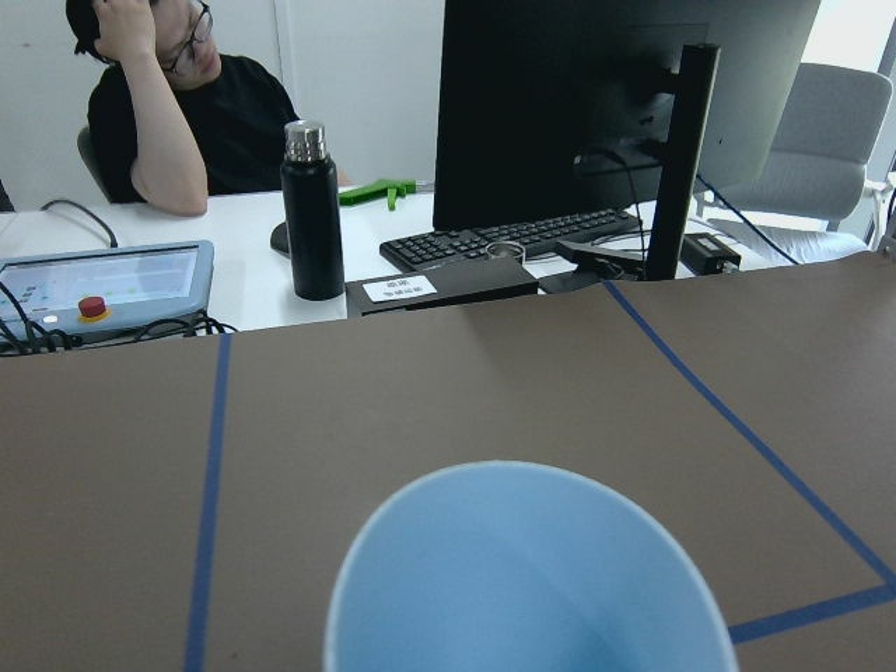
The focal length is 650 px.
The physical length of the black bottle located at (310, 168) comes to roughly 23.0 cm.
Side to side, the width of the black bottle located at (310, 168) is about 6.5 cm.
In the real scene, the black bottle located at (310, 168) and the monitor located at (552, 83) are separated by 30.6 cm, point to point.
